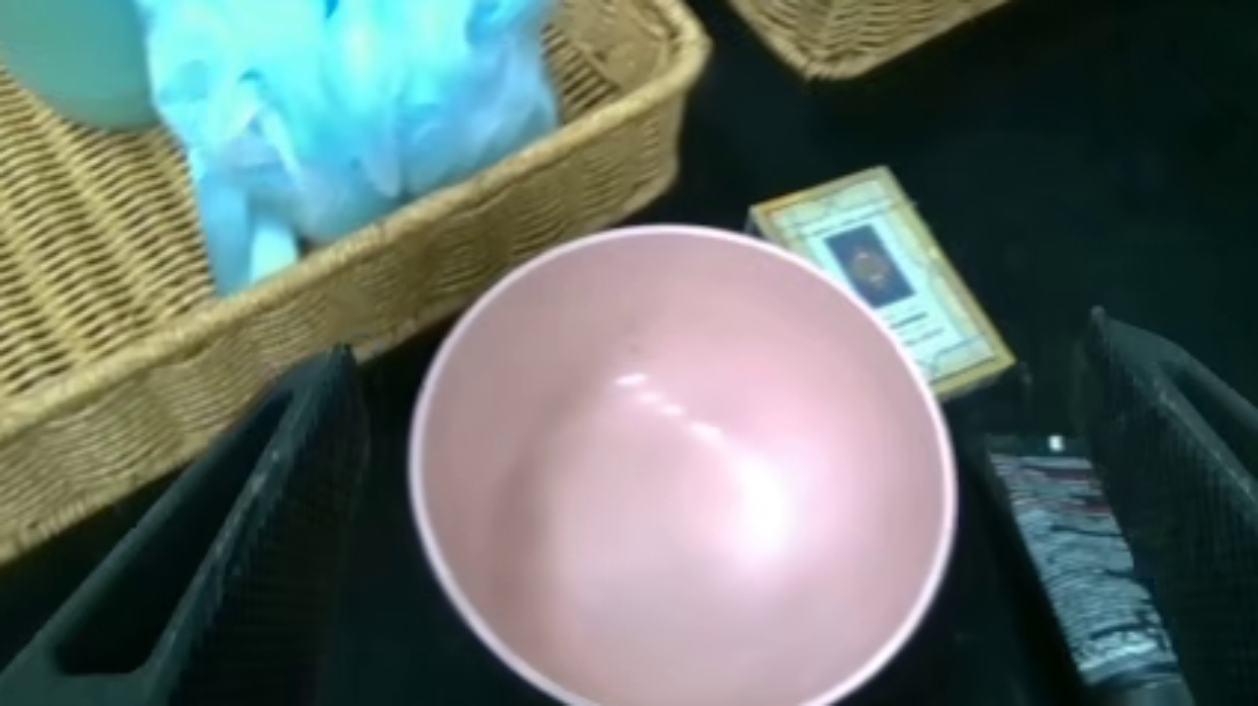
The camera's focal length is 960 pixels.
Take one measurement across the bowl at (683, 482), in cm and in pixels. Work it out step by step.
Actual span ~ 14.7 cm
Edges: (489, 290), (873, 674)
Span in pixels = sqrt((873 - 489)**2 + (674 - 290)**2) = 543 px
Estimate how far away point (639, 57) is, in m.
0.362
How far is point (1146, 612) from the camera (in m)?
0.293
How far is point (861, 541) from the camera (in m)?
0.290
